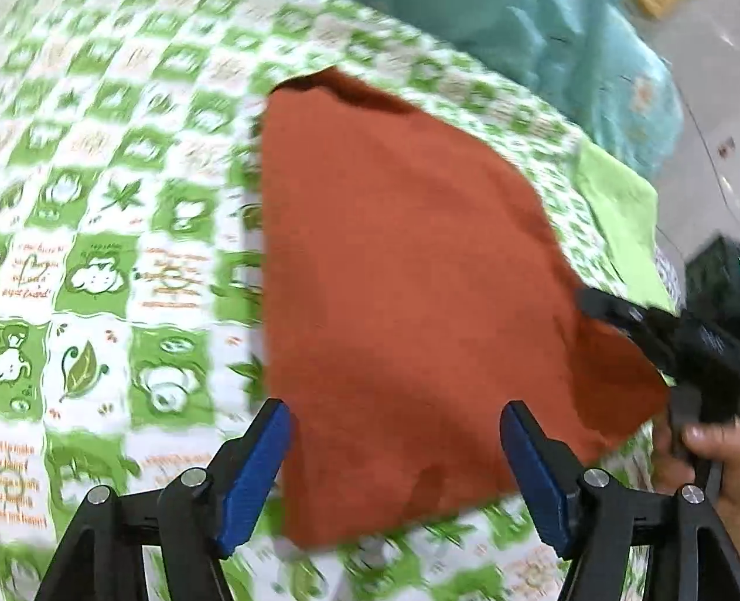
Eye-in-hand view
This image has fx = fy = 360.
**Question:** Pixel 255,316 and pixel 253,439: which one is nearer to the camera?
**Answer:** Pretty sure it's pixel 253,439.

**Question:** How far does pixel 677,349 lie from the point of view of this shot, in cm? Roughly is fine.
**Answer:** I'd estimate 16 centimeters.

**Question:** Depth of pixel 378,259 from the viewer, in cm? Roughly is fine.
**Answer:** Its depth is about 18 centimeters.

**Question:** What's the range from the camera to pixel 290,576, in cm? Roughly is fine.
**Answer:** About 11 centimeters.

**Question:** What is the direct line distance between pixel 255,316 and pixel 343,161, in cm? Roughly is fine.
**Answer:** Best guess: 11 centimeters.

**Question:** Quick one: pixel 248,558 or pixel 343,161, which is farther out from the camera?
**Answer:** Looks like pixel 343,161.

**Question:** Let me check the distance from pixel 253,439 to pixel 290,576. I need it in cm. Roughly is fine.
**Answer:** Close to 7 centimeters.

